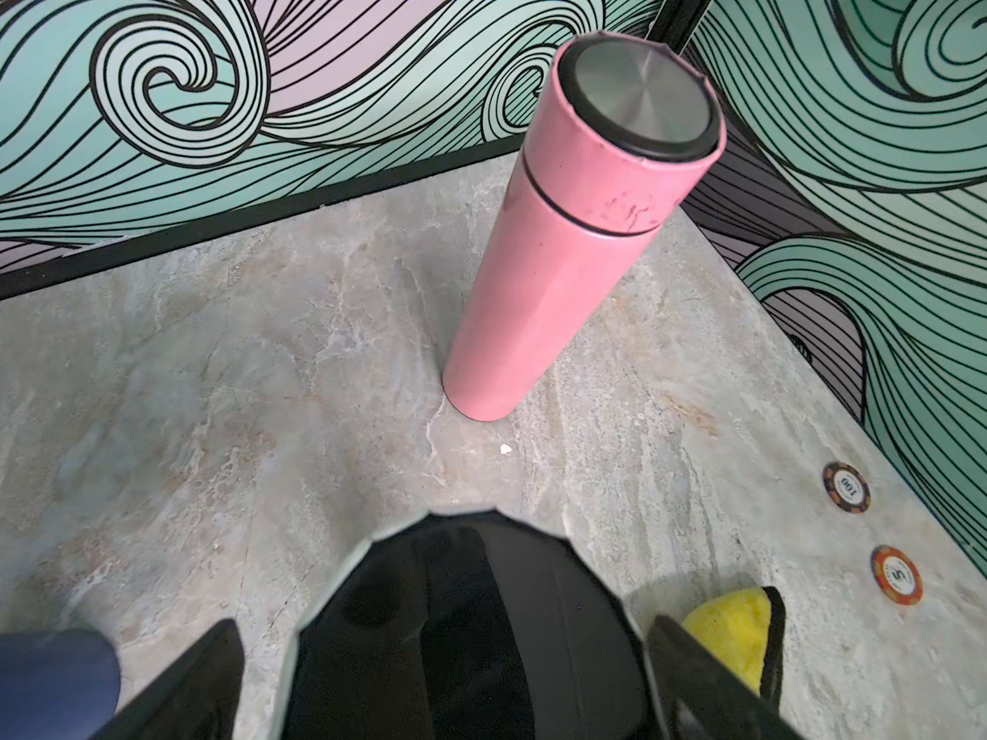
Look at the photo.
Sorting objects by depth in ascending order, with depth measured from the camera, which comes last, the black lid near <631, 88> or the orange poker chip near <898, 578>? the orange poker chip
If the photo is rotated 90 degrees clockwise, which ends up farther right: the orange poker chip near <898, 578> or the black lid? the black lid
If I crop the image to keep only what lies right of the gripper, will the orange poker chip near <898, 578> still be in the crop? yes
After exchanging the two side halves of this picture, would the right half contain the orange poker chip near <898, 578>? no
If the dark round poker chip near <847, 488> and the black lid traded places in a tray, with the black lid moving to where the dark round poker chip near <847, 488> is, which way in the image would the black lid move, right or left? right
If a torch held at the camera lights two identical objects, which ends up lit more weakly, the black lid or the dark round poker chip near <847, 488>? the dark round poker chip
